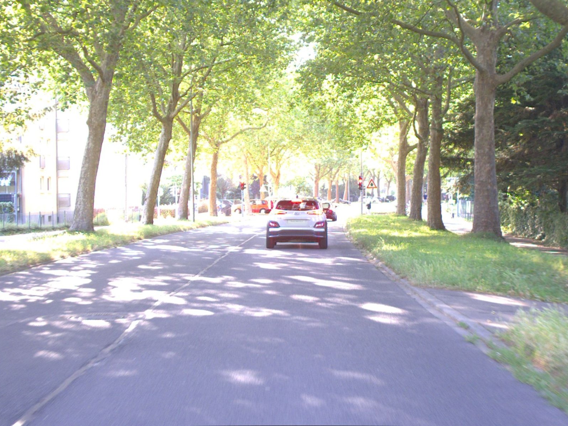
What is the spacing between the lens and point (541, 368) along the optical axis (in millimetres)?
10622

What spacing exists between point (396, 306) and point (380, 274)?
325 inches

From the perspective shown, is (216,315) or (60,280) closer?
(216,315)

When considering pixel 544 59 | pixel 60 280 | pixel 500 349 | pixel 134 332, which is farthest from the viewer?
pixel 544 59

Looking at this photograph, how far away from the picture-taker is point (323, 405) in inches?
366

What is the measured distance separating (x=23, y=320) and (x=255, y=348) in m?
4.44

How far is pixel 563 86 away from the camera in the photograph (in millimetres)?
45735

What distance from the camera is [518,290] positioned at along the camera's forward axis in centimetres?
2006

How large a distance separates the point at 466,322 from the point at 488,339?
2008 mm

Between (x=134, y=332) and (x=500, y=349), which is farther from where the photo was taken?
(x=134, y=332)

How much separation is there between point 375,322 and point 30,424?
310 inches

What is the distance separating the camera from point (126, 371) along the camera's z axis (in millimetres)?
11077

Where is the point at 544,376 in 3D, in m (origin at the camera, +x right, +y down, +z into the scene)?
(2.26, 1.41, 10.58)

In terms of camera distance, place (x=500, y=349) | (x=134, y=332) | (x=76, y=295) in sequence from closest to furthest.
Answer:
(x=500, y=349)
(x=134, y=332)
(x=76, y=295)

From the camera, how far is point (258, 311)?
17020mm

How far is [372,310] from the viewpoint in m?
17.5

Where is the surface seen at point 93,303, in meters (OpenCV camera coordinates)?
(-2.89, 1.36, 18.44)

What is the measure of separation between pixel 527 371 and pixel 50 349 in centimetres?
509

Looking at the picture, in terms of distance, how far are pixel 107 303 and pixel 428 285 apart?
5651mm

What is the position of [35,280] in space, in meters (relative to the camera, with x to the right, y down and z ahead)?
(-4.82, 1.30, 23.61)

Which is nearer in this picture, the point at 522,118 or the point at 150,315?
the point at 150,315

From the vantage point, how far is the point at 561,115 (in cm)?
5227

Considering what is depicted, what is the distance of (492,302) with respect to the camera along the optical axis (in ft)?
63.1
